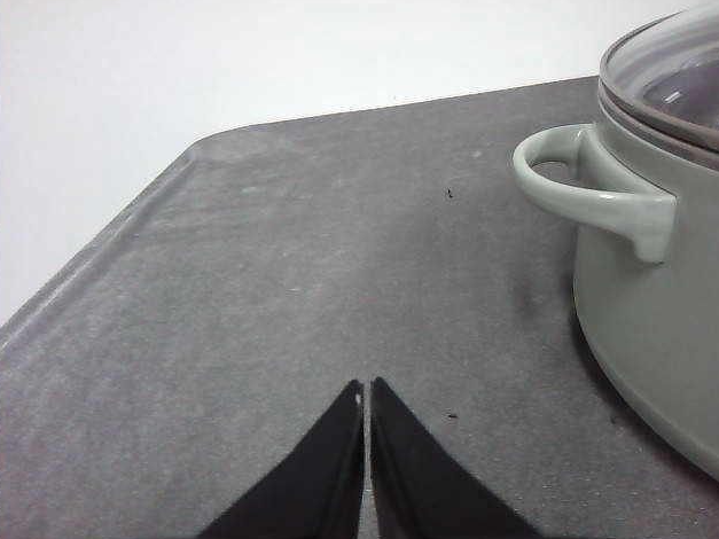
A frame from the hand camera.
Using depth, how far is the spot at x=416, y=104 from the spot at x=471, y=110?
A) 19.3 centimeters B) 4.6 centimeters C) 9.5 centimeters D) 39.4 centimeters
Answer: C
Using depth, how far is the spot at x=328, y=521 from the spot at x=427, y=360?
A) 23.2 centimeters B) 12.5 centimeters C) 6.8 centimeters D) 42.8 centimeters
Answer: A
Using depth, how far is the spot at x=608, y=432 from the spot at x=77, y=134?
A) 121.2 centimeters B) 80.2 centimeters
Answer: B
